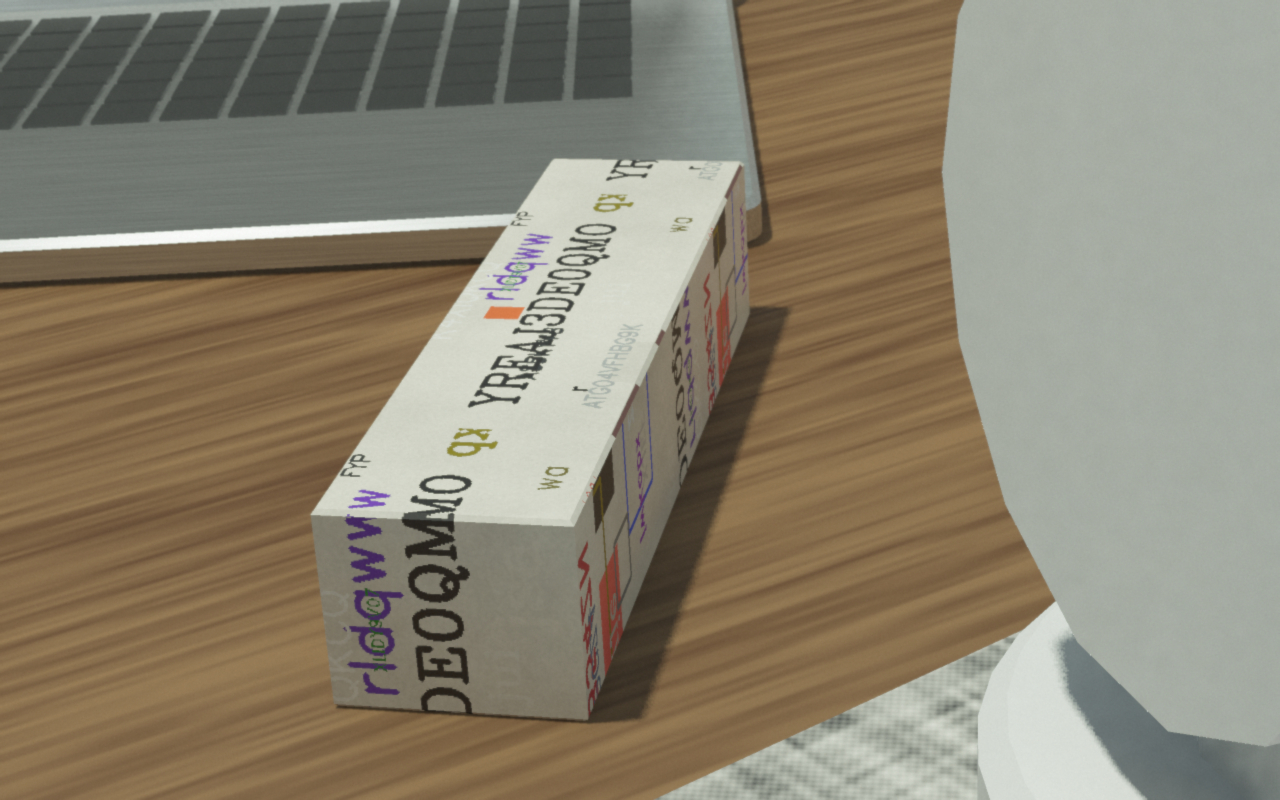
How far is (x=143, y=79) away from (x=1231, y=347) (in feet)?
1.635

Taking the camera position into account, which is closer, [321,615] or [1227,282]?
[1227,282]

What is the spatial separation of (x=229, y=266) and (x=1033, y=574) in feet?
0.780

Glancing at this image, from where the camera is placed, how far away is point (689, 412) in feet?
1.575

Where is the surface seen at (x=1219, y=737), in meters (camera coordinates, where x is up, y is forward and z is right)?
(-0.038, 0.275, 0.066)

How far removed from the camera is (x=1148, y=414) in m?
0.278

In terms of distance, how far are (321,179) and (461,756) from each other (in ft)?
0.845

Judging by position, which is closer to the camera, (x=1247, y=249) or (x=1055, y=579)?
(x=1247, y=249)

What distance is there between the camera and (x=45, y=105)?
2.250ft

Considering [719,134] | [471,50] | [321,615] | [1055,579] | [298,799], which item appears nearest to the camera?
[1055,579]

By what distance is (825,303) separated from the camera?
21.89 inches

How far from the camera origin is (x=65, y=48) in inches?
29.04

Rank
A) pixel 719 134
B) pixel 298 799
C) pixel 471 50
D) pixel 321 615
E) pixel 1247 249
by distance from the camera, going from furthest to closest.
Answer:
pixel 471 50 > pixel 719 134 > pixel 321 615 > pixel 298 799 > pixel 1247 249

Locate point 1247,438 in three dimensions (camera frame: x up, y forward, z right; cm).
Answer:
(-0.4, 25.7, 6.4)

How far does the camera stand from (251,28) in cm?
74.6

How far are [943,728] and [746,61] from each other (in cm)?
37.4

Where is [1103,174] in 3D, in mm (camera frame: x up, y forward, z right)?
(26, 278, 53)

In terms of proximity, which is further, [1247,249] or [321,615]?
[321,615]

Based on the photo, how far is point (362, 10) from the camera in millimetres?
758

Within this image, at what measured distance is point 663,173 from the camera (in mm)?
531

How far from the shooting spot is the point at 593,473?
39.9 cm

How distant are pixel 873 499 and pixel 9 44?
0.388 meters

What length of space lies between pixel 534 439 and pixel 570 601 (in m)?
0.034
